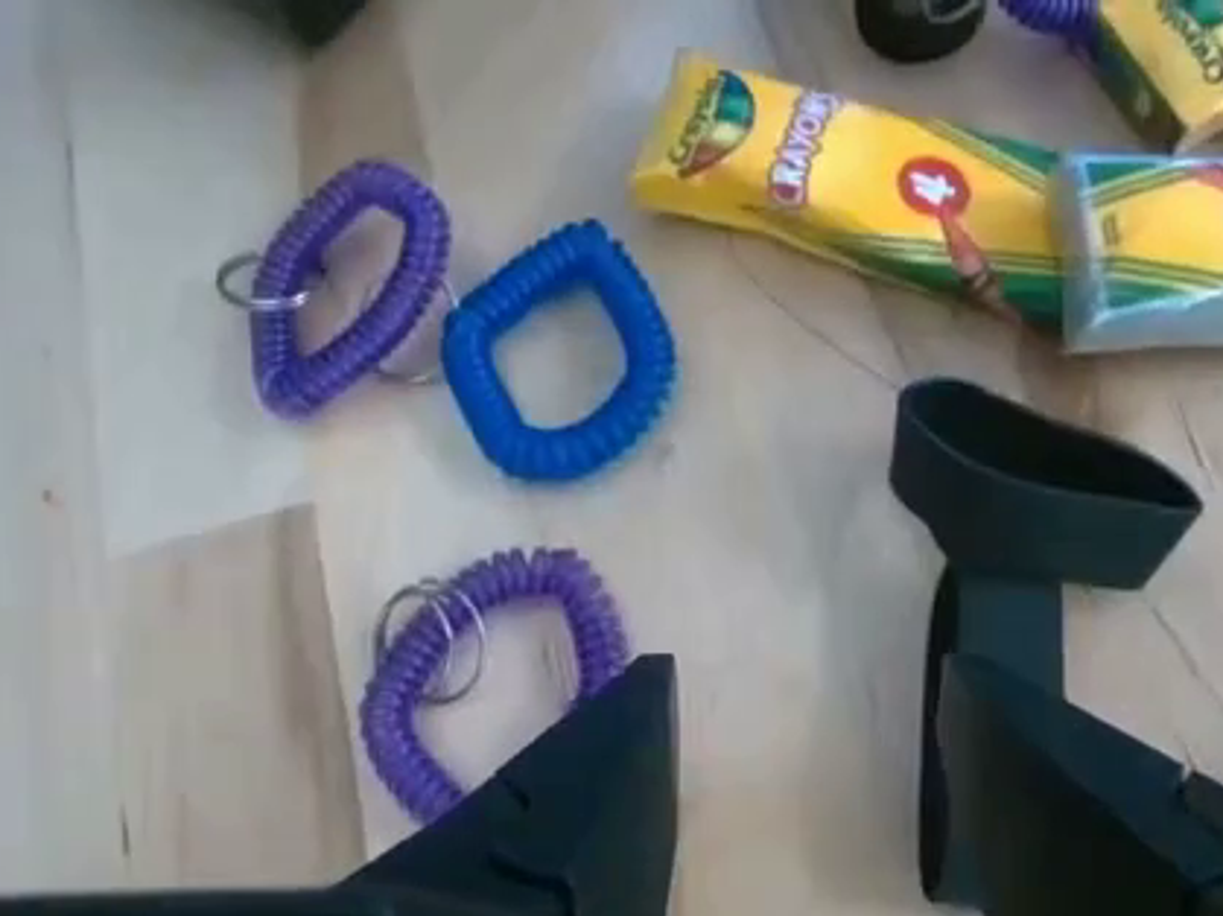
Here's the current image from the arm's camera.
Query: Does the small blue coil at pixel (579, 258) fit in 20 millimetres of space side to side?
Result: No.
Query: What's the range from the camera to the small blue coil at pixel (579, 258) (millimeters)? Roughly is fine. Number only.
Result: 199
